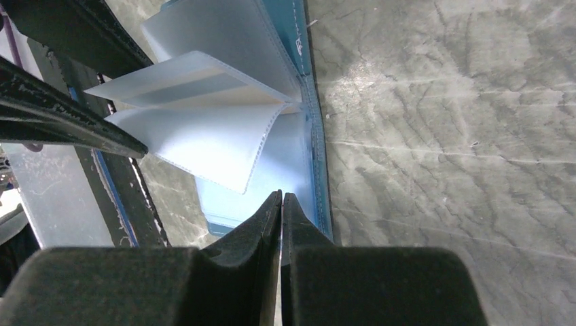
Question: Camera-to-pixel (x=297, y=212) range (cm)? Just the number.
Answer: 11.1

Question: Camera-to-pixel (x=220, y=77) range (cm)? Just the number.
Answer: 11.3

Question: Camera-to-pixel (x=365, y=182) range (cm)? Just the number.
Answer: 14.2

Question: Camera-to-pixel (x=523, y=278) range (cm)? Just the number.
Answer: 11.3

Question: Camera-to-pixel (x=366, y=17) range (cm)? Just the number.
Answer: 12.3

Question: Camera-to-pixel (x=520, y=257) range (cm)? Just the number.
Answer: 11.2

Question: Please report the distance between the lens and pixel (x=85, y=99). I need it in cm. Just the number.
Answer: 30.0

